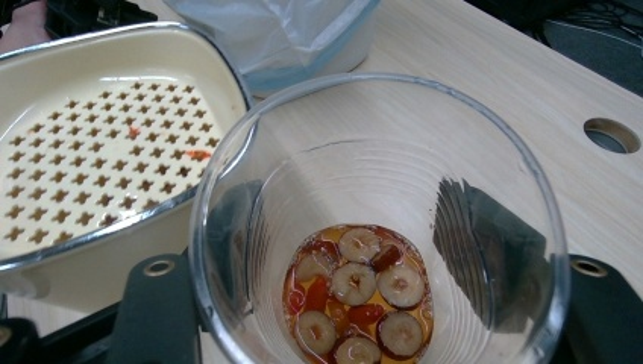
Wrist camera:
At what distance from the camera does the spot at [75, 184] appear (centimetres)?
15.9 centimetres

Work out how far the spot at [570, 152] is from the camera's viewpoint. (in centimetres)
31.0 centimetres

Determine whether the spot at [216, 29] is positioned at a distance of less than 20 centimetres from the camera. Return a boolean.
False

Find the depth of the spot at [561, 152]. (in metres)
0.310 metres

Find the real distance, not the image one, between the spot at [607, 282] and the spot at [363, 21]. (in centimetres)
31.7 centimetres

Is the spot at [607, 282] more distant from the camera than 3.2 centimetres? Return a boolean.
True

